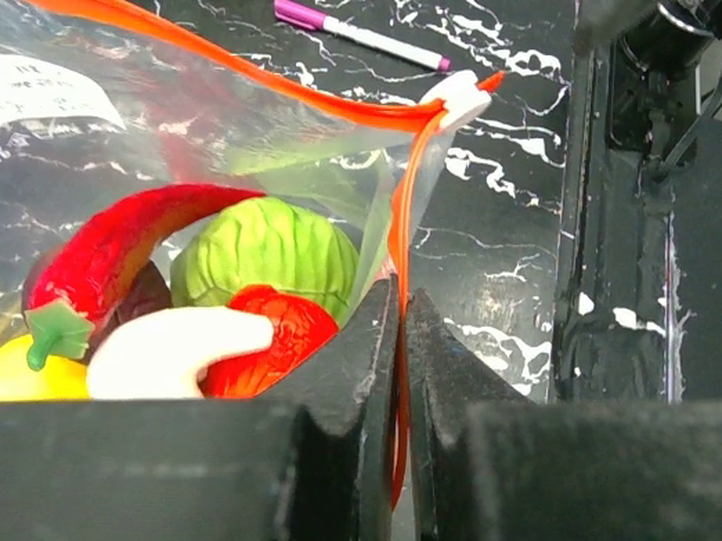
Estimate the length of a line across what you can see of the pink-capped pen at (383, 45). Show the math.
Actual size ~ 14.0 cm
Endpoints: (274, 6), (448, 69)
Size in the image = sqrt((448 - 274)**2 + (69 - 6)**2) = 185 px
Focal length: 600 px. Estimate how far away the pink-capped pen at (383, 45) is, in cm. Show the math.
Distance = focal length * actual size / size in the image = 600 * 14.0 / 185 = 45.4 cm
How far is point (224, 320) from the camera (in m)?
0.208
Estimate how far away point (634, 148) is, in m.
0.450
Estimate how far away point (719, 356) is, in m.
0.393
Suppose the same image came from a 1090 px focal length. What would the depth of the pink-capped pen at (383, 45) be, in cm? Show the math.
Distance = focal length * actual size / size in the image = 1090 * 14.0 / 185 = 82.5 cm
